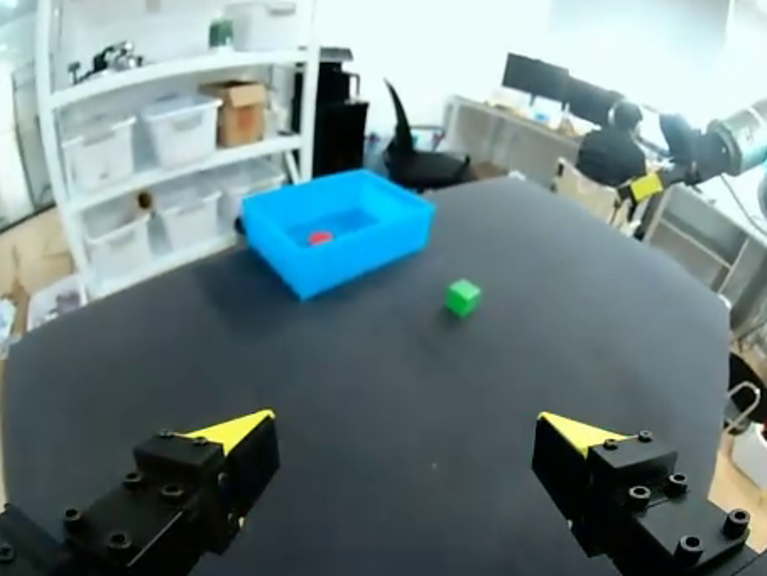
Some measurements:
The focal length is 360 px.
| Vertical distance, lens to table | 286 mm |
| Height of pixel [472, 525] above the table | 0 mm |
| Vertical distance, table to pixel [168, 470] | 207 mm |
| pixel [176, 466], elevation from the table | 209 mm |
